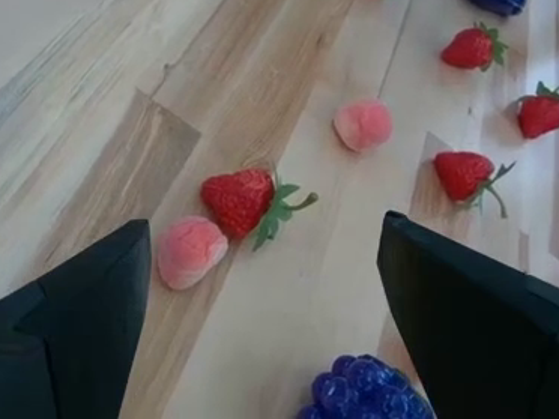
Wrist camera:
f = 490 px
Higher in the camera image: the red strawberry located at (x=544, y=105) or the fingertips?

the red strawberry located at (x=544, y=105)

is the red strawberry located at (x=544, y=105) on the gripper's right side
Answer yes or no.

yes

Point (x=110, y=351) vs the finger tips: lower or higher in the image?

lower

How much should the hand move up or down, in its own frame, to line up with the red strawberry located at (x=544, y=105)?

down: 3.8 cm

